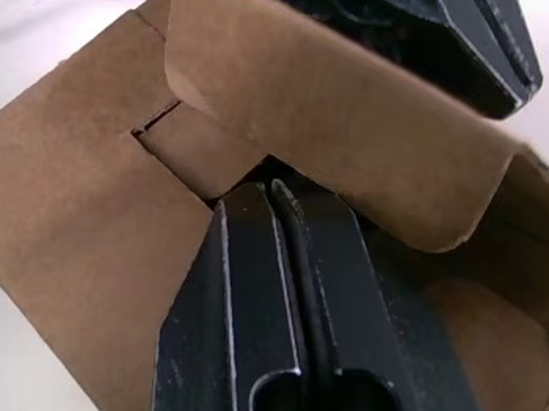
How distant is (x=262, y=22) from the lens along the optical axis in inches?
3.24

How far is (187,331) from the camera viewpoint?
2.64 inches

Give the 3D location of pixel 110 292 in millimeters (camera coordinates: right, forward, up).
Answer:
(-27, 99, -14)

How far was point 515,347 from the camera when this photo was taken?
0.319ft

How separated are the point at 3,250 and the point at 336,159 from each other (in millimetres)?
58

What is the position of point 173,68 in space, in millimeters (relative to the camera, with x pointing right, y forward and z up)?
(-16, 98, 22)

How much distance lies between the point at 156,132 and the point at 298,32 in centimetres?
4.4

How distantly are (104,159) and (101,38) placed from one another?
0.092 ft

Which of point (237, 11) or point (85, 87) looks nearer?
point (237, 11)

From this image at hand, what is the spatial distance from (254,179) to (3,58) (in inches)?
5.25

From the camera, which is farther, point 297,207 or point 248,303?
point 297,207

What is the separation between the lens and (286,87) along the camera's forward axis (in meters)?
0.086

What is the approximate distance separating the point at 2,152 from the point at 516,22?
89mm

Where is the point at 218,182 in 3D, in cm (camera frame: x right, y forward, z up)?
(-1.0, 11.1, 0.4)

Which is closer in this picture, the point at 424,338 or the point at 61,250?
the point at 424,338

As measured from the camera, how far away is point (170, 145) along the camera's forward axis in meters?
0.114

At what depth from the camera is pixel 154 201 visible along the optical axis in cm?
10.8

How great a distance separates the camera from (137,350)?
9.5 cm

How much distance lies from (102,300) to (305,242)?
38 mm

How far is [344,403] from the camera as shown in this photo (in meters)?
0.062

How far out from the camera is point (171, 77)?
0.327 feet
